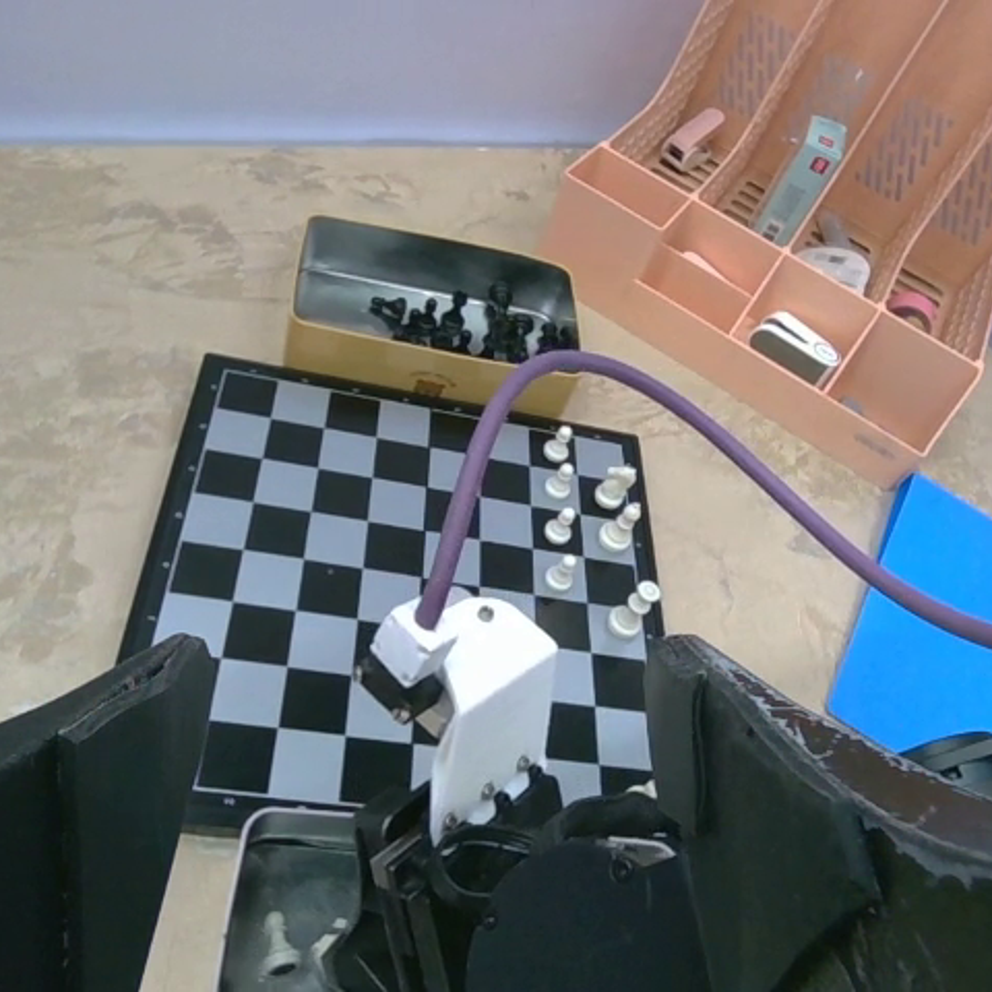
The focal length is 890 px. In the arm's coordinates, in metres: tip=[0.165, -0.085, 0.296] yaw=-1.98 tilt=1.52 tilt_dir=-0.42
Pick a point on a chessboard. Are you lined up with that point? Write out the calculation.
Chessboard: at (317, 459)
Where the gripper would land if lowered vertically: below the picture
Error right in the picture ≈ -0.025 m
Error up in the picture ≈ 0.271 m
Picture right, in the arm's axes = (cos(yaw), sin(yaw)) = (cos(-1.98), sin(-1.98)) = (-0.398, -0.917)
Picture up, in the arm's axes = (-sin(yaw), cos(yaw)) = (0.917, -0.398)
Move = error right × picture right + error up × picture up = -0.025 × (-0.398, -0.917) + 0.271 × (0.917, -0.398) = (0.258, -0.085) m
Goal = tip + move = (0.165, -0.085) + (0.258, -0.085) = (0.423, -0.170) m
Length of the move = √(0.258² + (-0.085)²) = 0.272 m
Lined up (within 0.02 m)? 0.272 ≥ 0.02, so no
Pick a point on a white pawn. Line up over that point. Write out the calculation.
White pawn: at (616, 532)
Where the gripper would land if lowered vertically: below the picture
Error right in the picture ≈ 0.155 m
Error up in the picture ≈ 0.250 m
Picture right, in the arm's axes = (cos(yaw), sin(yaw)) = (cos(-1.98), sin(-1.98)) = (-0.398, -0.917)
Picture up, in the arm's axes = (-sin(yaw), cos(yaw)) = (0.917, -0.398)
Move = error right × picture right + error up × picture up = 0.155 × (-0.398, -0.917) + 0.250 × (0.917, -0.398) = (0.168, -0.242) m
Goal = tip + move = (0.165, -0.085) + (0.168, -0.242) = (0.333, -0.327) m
Length of the move = √(0.168² + (-0.242)²) = 0.295 m
Lined up before moving (within 0.02 m)? 0.295 ≥ 0.02, so no
